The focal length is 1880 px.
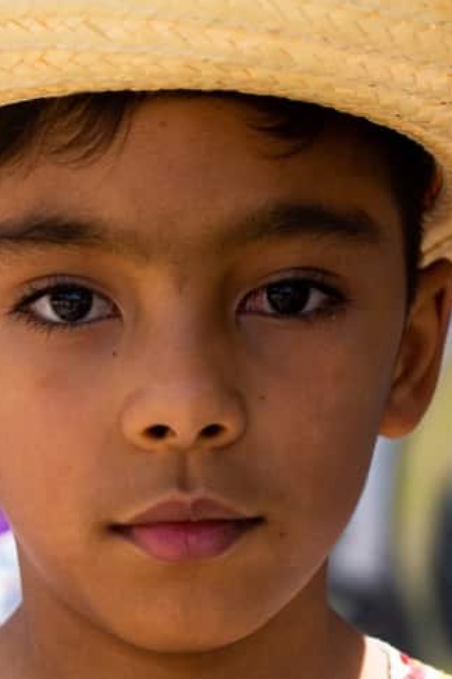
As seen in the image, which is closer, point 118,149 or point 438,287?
point 118,149

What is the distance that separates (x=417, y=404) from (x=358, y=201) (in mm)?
261

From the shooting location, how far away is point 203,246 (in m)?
1.48

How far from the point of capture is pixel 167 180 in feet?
4.90

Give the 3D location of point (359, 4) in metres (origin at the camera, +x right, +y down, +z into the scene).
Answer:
(0.10, -0.25, 1.42)

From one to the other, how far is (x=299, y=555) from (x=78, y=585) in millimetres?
181

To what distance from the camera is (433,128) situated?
162 centimetres

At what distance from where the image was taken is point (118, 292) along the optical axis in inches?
58.9

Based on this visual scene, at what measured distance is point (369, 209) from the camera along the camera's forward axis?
160 cm

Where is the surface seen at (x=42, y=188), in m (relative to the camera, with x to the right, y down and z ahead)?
(-0.15, -0.12, 1.53)

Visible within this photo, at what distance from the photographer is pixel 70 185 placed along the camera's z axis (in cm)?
152

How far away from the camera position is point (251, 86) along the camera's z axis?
59.5 inches

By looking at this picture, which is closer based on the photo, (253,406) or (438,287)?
(253,406)

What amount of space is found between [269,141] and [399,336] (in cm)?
24

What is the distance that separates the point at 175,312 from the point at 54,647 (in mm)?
371

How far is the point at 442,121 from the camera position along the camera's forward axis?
1.61 meters

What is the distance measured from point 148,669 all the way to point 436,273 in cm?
46

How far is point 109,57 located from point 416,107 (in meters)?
0.27

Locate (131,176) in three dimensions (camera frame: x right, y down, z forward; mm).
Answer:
(-75, -129, 1497)

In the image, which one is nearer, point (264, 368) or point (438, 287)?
point (264, 368)

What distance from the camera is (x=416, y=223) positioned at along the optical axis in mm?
1727
